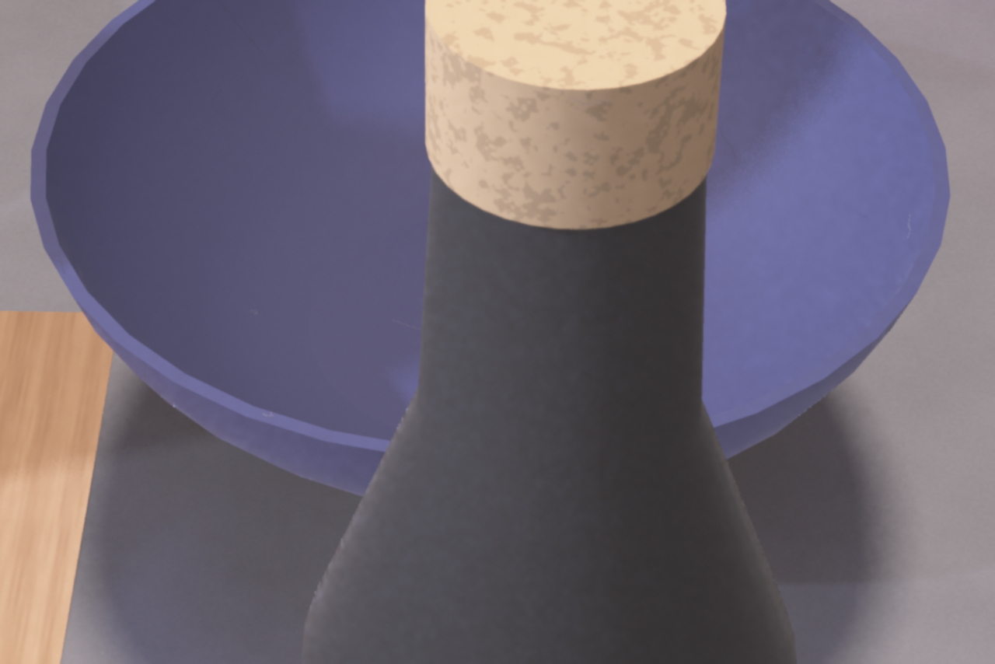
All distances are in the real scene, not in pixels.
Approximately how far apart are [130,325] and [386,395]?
0.182 feet

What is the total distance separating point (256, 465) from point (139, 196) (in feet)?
0.218

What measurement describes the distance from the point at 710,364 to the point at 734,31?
8.3 cm

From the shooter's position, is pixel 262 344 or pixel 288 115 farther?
pixel 288 115

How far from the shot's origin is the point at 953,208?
0.632 metres

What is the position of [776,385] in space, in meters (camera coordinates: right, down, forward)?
(0.056, 0.011, 0.560)

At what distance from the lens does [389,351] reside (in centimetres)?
58.6

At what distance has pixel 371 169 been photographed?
626 millimetres

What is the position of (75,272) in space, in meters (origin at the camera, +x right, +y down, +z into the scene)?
(-0.080, -0.011, 0.531)

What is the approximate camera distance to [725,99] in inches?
24.41

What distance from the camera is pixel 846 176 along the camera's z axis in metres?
0.593

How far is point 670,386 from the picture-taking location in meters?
0.299

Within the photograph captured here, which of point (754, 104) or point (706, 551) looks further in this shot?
point (754, 104)

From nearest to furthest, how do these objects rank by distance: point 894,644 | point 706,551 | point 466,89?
1. point 466,89
2. point 706,551
3. point 894,644

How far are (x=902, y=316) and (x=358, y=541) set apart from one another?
298 mm

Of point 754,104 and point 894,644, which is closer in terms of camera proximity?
point 894,644

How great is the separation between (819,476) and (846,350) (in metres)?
0.054

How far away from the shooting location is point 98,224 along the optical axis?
572 mm

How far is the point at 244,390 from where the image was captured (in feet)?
1.860

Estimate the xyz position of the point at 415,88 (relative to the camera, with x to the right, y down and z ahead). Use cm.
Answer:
(-1.9, -5.5, 63.3)

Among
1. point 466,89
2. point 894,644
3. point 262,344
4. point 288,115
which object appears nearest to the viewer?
point 466,89

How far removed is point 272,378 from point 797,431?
108mm

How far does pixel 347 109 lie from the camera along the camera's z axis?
2.062ft
